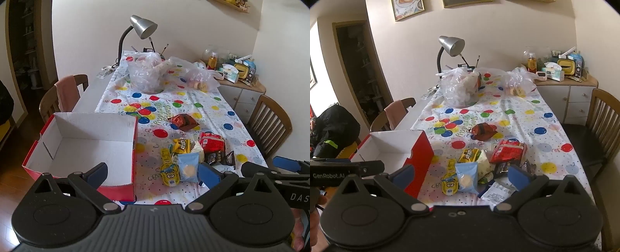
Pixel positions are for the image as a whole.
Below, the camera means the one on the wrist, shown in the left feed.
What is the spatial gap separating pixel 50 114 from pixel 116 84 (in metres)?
0.413

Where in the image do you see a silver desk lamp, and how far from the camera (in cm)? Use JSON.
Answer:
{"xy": [143, 27], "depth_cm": 68.7}

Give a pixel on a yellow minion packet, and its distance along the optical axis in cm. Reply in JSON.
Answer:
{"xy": [169, 170], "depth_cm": 38.8}

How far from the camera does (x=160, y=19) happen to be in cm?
86.7

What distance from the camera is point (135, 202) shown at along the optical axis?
32.3 cm

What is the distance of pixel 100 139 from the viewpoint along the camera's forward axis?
1.501 feet

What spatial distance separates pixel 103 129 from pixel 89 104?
265 millimetres

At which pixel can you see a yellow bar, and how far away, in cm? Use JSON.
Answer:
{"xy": [181, 145], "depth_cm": 42.3}

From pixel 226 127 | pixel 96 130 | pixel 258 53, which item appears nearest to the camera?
pixel 96 130

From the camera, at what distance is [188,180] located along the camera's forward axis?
1.220 feet

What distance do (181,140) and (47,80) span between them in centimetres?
283.5

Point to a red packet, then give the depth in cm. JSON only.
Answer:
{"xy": [212, 142], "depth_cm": 46.1}

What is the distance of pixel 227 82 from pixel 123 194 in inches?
41.49

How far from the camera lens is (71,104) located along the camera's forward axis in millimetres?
820

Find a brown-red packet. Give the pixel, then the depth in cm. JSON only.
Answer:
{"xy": [182, 121], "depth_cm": 50.6}

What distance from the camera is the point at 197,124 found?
0.520 meters

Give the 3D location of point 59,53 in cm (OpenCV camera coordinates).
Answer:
(-80.8, -65.3, 92.4)

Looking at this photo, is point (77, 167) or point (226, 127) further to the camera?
point (226, 127)

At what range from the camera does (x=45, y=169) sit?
32.9cm

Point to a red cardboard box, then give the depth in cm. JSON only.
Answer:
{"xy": [93, 143], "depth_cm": 44.4}

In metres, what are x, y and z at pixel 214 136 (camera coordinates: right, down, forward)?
(0.217, 0.026, 0.480)

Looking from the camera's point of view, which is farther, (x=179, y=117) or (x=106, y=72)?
(x=106, y=72)

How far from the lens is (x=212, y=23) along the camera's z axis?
0.888m
